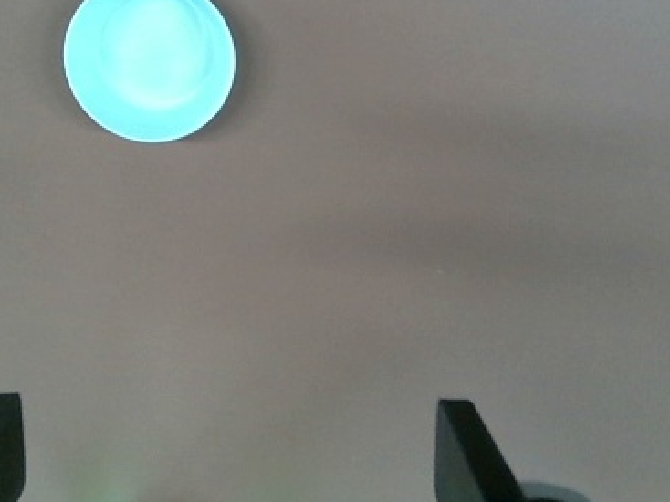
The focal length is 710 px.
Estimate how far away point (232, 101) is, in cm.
55.4
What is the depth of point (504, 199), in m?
0.59
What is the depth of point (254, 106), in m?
0.56
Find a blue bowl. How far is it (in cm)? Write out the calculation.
Location: (148, 55)
Edges: (62, 59), (236, 59)
Apparent span = 236 - 62 = 174 px
Real span ≈ 12.1 cm
Depth = focal length · real span / apparent span = 710 · 12.1 / 174 = 49.4 cm
